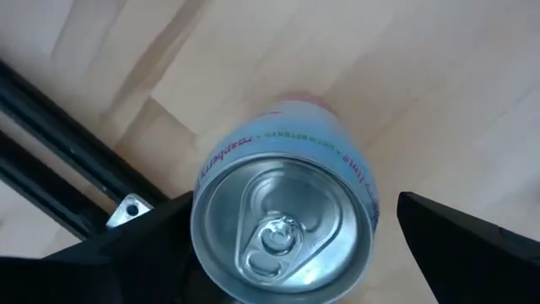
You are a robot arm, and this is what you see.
To centre the black frame bar @ (58, 144) by trimming the frame, which side should I trim, left or right?
right
Would a small pan to the right move the black frame bar @ (58, 144) closer to the edge of the picture?
yes
If this photo were converted to a disparity image with closer points shown lighter, which would be lighter, the pink-labelled can @ (283, 224) or the black frame bar @ (58, 144)?
the pink-labelled can
With equal real widths, which would appear narrower in the image: the black frame bar @ (58, 144) or the pink-labelled can @ (283, 224)?
the black frame bar
